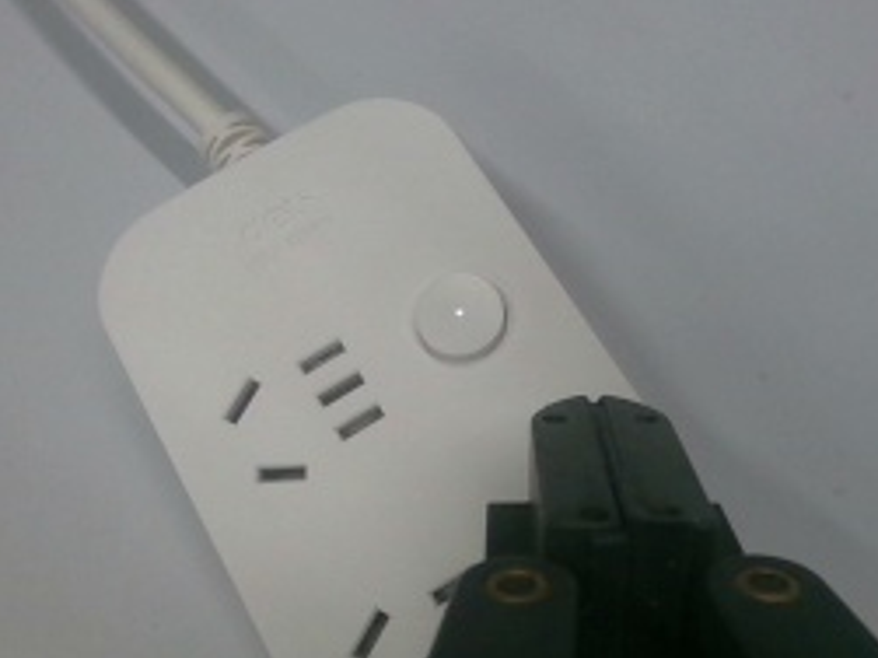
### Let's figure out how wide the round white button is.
14 mm.

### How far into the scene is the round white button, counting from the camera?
120 mm.

